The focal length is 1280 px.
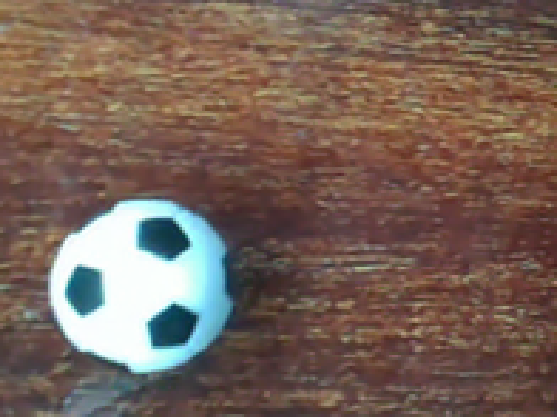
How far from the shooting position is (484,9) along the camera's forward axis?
0.989 feet

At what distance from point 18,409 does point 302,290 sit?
65 millimetres

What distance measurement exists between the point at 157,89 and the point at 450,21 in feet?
0.225

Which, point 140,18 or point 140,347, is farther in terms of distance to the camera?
point 140,18

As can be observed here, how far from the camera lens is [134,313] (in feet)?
0.847

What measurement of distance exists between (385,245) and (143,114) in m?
0.061

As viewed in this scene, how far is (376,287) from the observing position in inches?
11.64

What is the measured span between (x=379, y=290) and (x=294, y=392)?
0.098 feet

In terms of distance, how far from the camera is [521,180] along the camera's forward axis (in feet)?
0.980

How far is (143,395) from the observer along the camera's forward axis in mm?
292

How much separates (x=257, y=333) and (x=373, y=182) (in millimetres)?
43

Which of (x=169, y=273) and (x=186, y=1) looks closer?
(x=169, y=273)

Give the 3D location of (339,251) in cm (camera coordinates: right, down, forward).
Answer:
(1.4, 1.0, 29.6)

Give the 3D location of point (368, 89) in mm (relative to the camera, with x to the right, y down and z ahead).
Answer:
(20, -28, 299)

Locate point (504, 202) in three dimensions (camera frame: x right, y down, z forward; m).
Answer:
(0.052, -0.001, 0.298)

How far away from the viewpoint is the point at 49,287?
29.3 centimetres

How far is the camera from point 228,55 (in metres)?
0.298

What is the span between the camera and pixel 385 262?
0.296 m

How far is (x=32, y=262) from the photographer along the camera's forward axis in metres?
0.293
